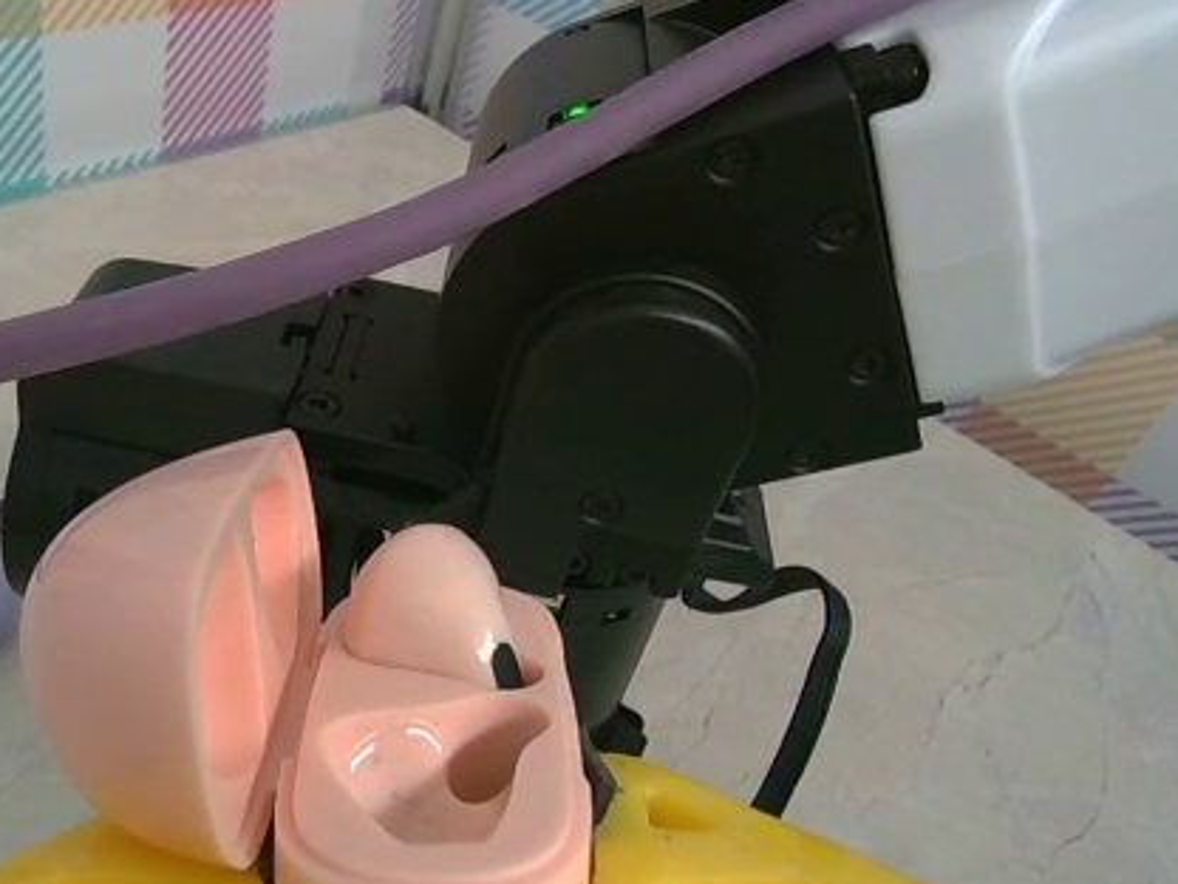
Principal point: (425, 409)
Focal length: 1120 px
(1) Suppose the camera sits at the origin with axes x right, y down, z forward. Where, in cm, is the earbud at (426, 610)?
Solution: (0.0, 1.5, 8.4)
